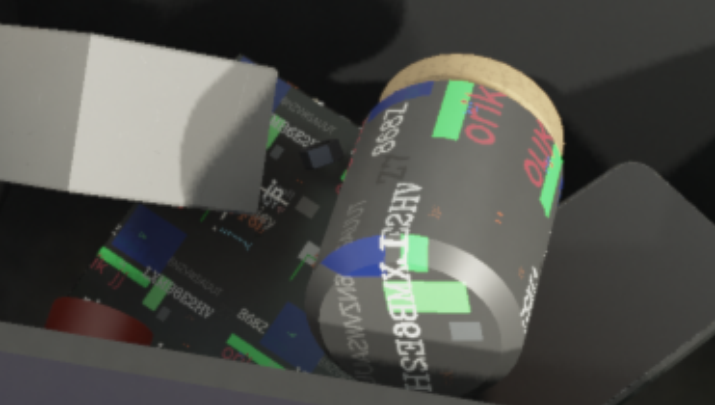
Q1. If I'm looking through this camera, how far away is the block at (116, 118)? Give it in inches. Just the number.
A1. 35.3

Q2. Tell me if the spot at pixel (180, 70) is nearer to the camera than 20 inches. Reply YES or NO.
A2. NO

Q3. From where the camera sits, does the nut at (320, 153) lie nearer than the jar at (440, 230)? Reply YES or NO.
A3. NO

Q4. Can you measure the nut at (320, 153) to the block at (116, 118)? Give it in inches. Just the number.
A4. 3.6

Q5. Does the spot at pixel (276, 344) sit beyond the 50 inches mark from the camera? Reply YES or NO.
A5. NO

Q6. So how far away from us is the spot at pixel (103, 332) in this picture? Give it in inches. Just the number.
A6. 36.9

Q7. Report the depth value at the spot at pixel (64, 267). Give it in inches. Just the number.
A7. 42.0

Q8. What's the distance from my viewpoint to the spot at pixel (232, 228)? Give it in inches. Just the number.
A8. 38.3

